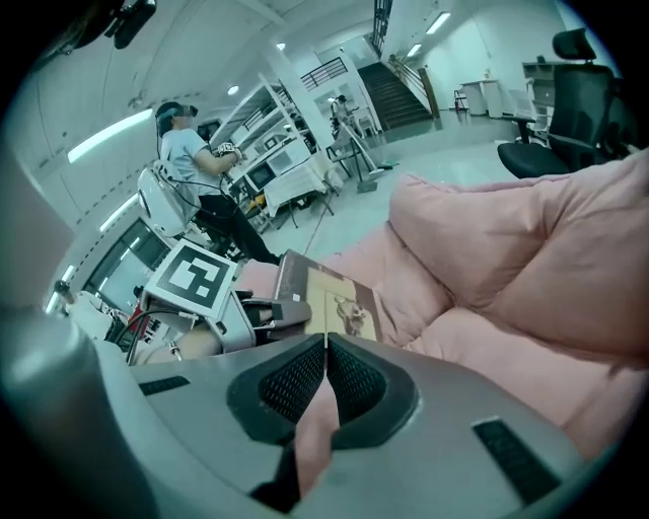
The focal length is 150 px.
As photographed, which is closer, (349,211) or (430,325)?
(430,325)

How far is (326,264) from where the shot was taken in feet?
1.811

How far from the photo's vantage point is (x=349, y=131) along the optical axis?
1665 millimetres

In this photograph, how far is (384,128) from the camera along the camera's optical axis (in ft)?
9.842

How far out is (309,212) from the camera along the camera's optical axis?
2.127m

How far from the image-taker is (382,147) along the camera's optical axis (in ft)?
6.562

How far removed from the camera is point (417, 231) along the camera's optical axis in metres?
0.317

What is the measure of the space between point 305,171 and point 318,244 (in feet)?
2.394

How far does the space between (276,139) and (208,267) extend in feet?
8.654

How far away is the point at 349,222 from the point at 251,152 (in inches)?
92.05

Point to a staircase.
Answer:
[390, 91]

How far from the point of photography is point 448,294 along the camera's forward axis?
26.6cm

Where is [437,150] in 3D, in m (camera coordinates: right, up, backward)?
(1.716, 1.675, -1.747)

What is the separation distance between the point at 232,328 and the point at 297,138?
2360 mm

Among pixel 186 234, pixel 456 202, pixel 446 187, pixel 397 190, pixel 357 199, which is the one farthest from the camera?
pixel 186 234

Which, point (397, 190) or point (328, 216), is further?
point (328, 216)

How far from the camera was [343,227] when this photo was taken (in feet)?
4.850

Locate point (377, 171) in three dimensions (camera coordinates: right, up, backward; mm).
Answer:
(707, 1192, -1859)
